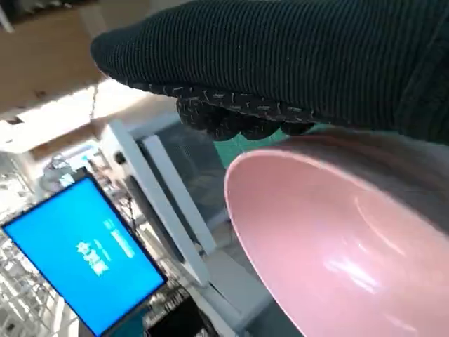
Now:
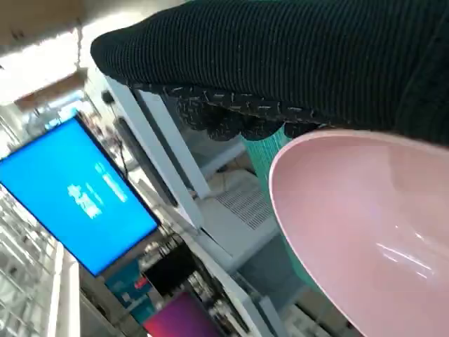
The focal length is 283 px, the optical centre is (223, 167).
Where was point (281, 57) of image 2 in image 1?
on the gripper
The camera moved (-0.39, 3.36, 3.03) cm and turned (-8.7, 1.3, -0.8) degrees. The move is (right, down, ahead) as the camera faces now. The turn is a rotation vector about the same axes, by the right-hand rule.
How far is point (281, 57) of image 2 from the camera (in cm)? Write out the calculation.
Same point in image 1: it moves with the camera, so can't triangulate
Depth by eye ≈ 5.7 cm
